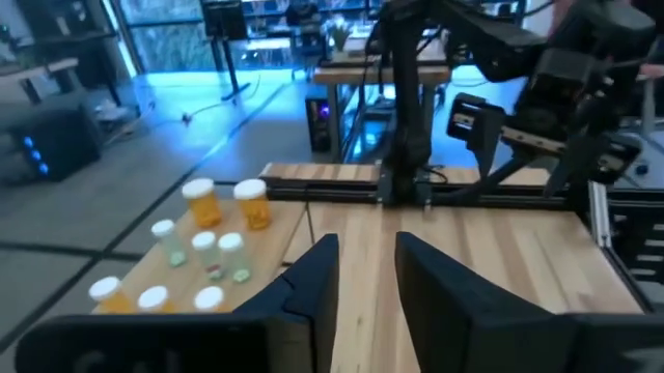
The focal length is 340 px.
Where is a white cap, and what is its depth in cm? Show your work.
Location: (250, 190)
Edge pixels: (233, 189), (266, 189)
Size in pixels = 266 - 233 = 33 px
Physical size: about 4.7 cm
Distance from the camera = focal length * physical size / size in pixels = 340 * 4.7 / 33 = 48.4 cm
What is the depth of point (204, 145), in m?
3.13
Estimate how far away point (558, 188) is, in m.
0.33
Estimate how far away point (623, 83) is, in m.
0.31
